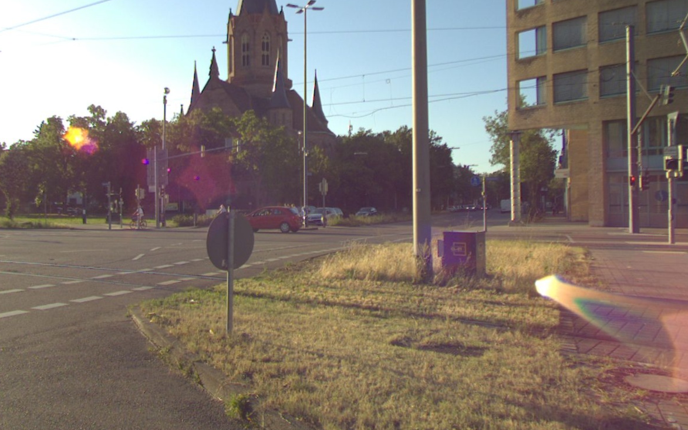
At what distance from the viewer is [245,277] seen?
11391 millimetres

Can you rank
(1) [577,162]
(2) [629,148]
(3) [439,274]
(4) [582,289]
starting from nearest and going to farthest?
(4) [582,289]
(3) [439,274]
(2) [629,148]
(1) [577,162]

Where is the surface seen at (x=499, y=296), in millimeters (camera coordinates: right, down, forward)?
(2198, 1141, 9104)

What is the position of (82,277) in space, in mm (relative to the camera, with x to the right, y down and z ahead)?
(-5216, 1225, 11108)

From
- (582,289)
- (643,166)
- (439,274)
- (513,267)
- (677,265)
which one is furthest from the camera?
(643,166)

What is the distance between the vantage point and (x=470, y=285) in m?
9.69

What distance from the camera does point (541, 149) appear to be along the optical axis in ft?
179

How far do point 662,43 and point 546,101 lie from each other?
7.37m

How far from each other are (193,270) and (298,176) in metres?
61.8

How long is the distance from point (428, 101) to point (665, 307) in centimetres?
456

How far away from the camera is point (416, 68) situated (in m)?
10.4

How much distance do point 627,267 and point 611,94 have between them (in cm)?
3157

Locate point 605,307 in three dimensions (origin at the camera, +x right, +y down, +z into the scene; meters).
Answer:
(3.42, 1.18, 8.60)

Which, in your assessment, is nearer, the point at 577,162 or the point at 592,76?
the point at 592,76

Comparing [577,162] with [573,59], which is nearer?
[573,59]

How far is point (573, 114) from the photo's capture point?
139 feet

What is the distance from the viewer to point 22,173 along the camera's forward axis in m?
48.7

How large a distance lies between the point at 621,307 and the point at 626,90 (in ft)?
118

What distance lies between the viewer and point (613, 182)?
42265 mm

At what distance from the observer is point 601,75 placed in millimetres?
41387

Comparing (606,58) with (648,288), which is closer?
(648,288)

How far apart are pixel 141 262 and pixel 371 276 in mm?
6234

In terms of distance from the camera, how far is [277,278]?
11.2 m
